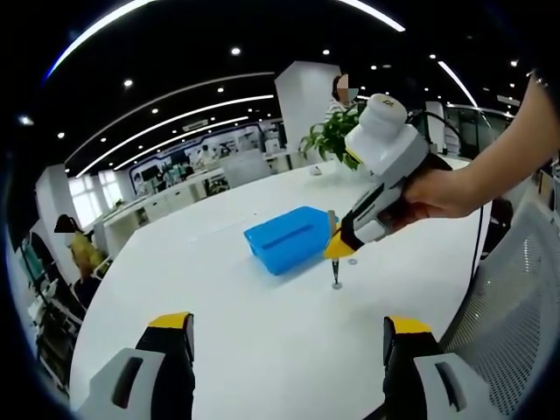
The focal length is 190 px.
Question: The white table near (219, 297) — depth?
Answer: About 0.297m.

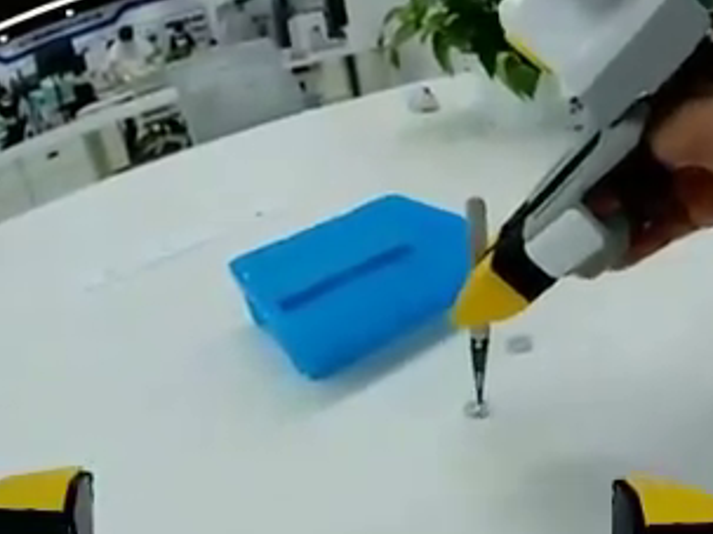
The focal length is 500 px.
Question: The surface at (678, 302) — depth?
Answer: About 0.313m.

